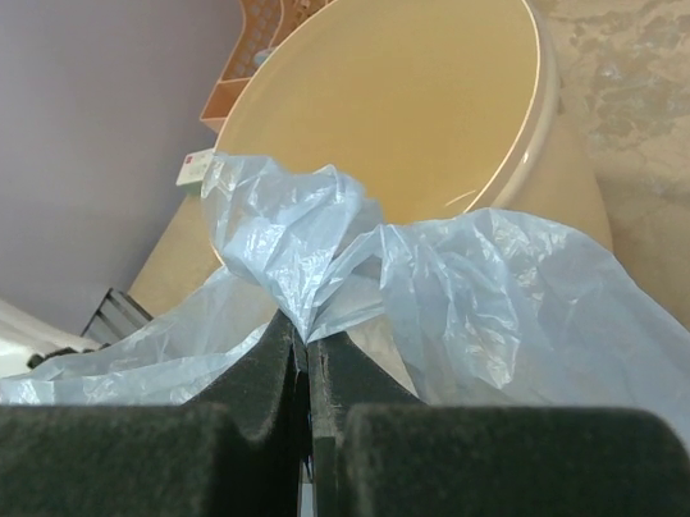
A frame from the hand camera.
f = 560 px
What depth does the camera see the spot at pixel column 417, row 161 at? Depth: 48.5cm.
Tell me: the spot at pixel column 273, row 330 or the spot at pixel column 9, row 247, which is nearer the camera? The spot at pixel column 273, row 330 is in front.
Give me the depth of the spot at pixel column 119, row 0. It's 73.3cm away.
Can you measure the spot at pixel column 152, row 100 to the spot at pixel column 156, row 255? Close to 23.3cm.
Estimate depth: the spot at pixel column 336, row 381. 8.7cm or so.
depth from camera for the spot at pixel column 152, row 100 80.7cm, roughly.
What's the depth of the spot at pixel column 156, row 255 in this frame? I'd say 84.1cm.
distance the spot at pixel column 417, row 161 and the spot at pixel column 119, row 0 Roughly 52.1cm.
